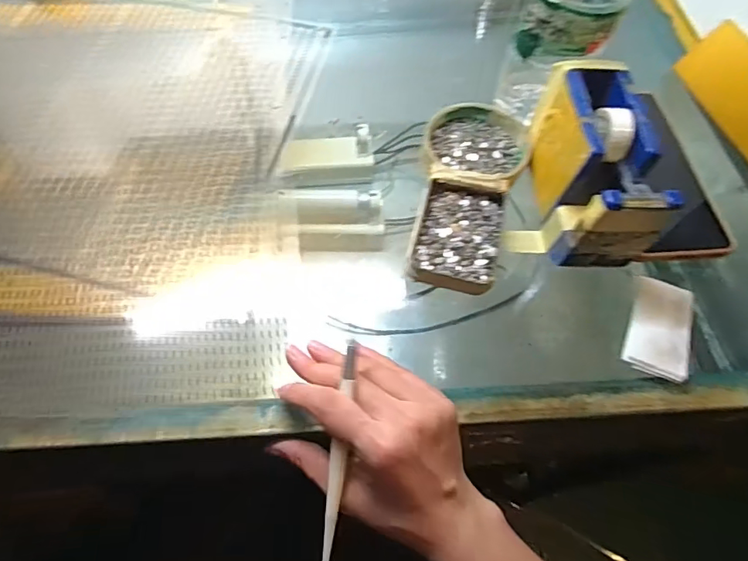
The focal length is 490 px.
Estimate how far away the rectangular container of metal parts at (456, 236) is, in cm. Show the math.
Edge pixels: (468, 183), (447, 289)
Real size: about 8.0 cm
Size in pixels = sqrt((468 - 447)^2 + (289 - 183)^2) = 108 px
Depth = focal length * real size / size in pixels = 490 * 8.0 / 108 = 36.3 cm
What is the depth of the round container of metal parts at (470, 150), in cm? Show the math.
Edge pixels: (423, 145), (528, 145)
Real size: about 8.5 cm
Size in pixels = 528 - 423 = 105 px
Depth = focal length * real size / size in pixels = 490 * 8.5 / 105 = 39.7 cm
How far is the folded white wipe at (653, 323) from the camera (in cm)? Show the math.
Edge pixels: (669, 283), (653, 375)
Real size: about 6.3 cm
Size in pixels = sqrt((669 - 653)^2 + (375 - 283)^2) = 93 px
Depth = focal length * real size / size in pixels = 490 * 6.3 / 93 = 33.2 cm
